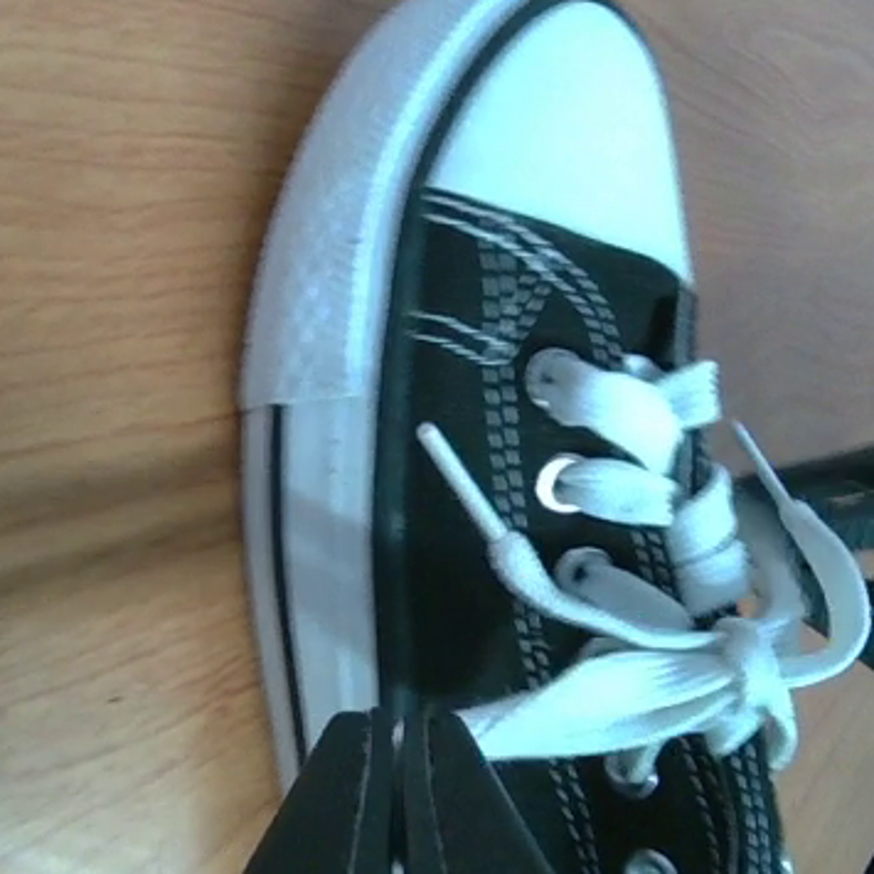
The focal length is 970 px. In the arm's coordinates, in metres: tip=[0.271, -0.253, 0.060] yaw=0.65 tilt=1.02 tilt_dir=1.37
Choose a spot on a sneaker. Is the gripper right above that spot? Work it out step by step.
Sneaker: pixel (501, 446)
Where the gripper would land: (101, 725)
Error right in the image ≈ 0.045 m
Error up in the image ≈ 0.040 m
Image right, in the arm's axes = (cos(yaw), sin(yaw)) = (cos(0.65), sin(0.65)) = (0.796, 0.605)
Image up, in the arm's axes = (-sin(yaw), cos(yaw)) = (-0.605, 0.796)
Move = error right * image right + error up * image up = 0.045 * (0.796, 0.605) + 0.040 * (-0.605, 0.796) = (0.012, 0.059) m
Goal = tip + move = (0.271, -0.253) + (0.012, 0.059) = (0.283, -0.194) m
Length of the move = sqrt(0.012^2 + 0.059^2) = 0.060 m
Lined up (within 0.02 m)? 0.060 >= 0.02, so no
